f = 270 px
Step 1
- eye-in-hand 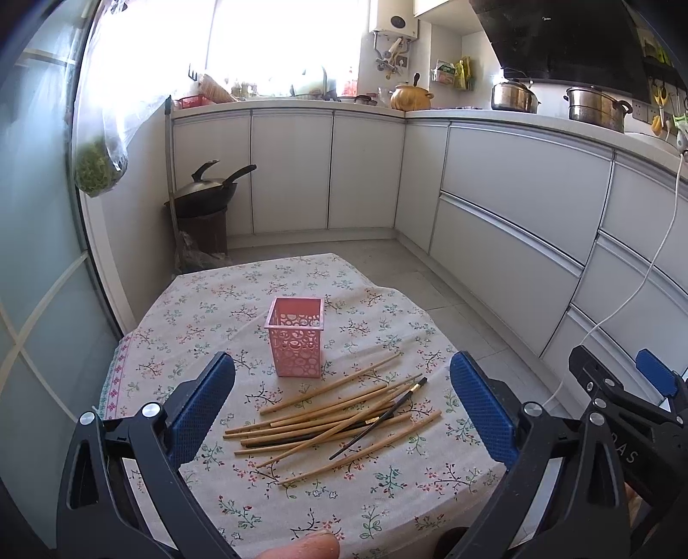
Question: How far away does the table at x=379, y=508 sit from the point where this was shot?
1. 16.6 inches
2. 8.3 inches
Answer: 2. 8.3 inches

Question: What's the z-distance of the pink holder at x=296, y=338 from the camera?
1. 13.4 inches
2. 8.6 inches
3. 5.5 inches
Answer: 1. 13.4 inches

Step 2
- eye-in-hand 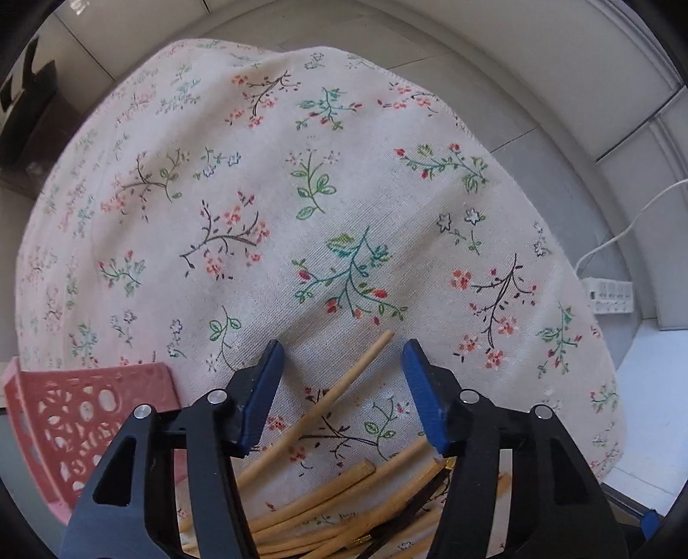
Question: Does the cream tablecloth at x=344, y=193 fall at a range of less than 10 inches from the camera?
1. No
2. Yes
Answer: 2. Yes

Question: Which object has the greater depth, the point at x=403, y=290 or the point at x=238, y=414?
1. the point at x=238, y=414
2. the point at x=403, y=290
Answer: 2. the point at x=403, y=290

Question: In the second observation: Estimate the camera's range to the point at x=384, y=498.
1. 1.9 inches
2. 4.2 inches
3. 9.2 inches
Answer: 2. 4.2 inches

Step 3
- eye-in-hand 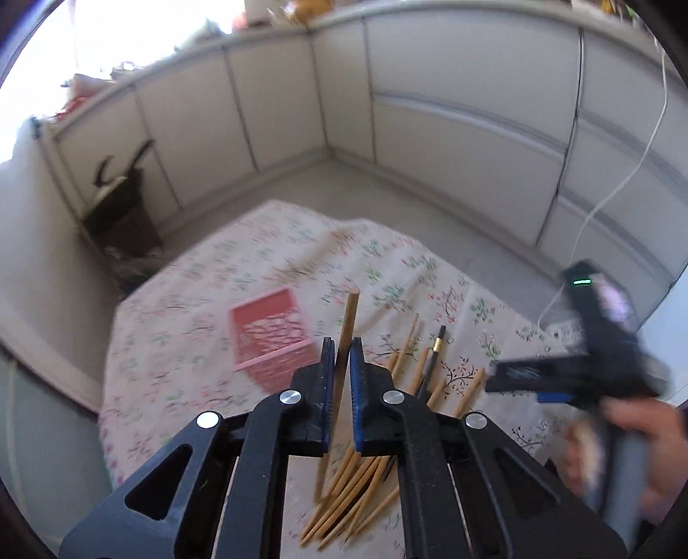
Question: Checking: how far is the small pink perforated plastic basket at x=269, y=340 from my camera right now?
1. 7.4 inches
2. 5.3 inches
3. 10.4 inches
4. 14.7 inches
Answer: 3. 10.4 inches

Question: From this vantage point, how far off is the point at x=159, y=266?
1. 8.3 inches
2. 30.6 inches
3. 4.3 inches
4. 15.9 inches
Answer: 2. 30.6 inches

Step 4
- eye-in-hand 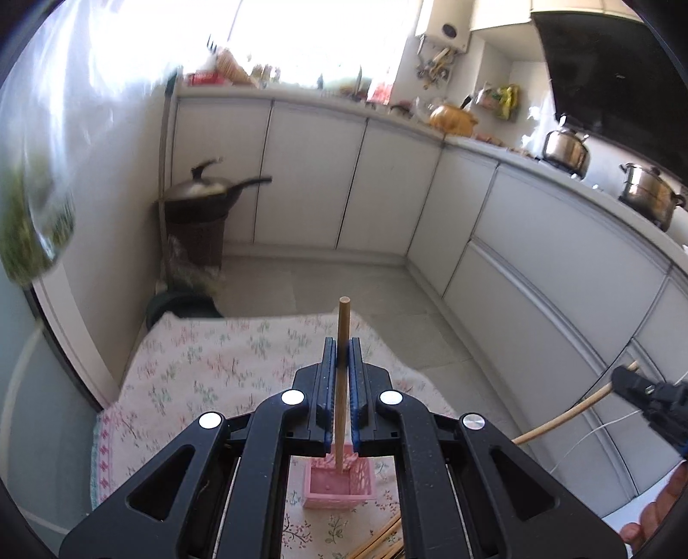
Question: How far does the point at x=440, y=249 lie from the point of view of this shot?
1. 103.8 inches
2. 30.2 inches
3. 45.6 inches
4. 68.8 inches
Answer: 3. 45.6 inches

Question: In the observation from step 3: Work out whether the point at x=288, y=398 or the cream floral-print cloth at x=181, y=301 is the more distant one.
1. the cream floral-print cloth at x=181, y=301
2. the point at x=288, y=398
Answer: 1. the cream floral-print cloth at x=181, y=301

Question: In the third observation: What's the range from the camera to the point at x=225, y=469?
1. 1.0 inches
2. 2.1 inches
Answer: 2. 2.1 inches

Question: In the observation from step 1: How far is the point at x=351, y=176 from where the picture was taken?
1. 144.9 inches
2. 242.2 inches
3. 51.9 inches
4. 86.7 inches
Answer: 3. 51.9 inches

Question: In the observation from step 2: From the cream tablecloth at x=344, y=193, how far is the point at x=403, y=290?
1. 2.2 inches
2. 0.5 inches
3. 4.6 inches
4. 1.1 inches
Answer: 1. 2.2 inches

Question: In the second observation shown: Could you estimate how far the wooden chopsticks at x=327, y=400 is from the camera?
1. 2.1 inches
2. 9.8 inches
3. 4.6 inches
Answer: 3. 4.6 inches

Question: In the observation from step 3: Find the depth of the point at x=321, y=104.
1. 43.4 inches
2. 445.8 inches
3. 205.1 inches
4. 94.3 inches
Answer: 1. 43.4 inches

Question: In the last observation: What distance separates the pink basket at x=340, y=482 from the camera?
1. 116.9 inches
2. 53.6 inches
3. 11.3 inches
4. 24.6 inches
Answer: 3. 11.3 inches

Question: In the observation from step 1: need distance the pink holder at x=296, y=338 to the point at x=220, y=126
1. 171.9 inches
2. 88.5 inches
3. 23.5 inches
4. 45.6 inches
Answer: 4. 45.6 inches

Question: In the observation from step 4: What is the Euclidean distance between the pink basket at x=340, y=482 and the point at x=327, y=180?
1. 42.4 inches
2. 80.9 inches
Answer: 1. 42.4 inches

